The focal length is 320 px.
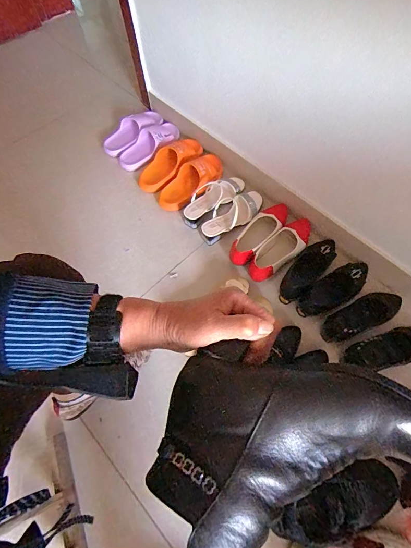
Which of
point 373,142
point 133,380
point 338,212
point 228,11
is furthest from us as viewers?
point 338,212

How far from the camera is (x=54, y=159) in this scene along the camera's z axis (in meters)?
1.230

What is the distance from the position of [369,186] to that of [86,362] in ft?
3.186

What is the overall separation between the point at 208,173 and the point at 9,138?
796 millimetres

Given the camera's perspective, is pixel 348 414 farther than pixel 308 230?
No

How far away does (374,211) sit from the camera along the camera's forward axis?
1.016 m

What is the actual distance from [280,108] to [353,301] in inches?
24.03

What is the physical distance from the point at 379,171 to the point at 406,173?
7.1 centimetres

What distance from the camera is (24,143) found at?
120.9cm

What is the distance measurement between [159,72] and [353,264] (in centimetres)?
87.7

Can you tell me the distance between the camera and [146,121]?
1080 millimetres

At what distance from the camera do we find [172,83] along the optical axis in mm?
1051

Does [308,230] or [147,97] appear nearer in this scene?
[308,230]

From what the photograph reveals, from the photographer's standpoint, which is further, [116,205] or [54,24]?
[54,24]

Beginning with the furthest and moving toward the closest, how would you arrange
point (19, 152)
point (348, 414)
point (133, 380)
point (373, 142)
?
1. point (19, 152)
2. point (373, 142)
3. point (133, 380)
4. point (348, 414)

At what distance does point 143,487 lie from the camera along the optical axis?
0.752 metres

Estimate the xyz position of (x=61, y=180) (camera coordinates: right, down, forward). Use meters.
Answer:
(-0.580, -0.384, 1.298)

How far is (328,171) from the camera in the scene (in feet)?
3.309

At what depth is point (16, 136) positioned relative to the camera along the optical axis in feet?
3.943

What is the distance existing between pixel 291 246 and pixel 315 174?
0.304 metres

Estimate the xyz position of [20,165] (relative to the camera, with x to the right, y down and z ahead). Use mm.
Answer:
(-710, -423, 1238)

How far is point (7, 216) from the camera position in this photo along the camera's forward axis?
1310mm

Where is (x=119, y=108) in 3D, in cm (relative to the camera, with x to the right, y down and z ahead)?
(-31.0, -60.0, 111.9)
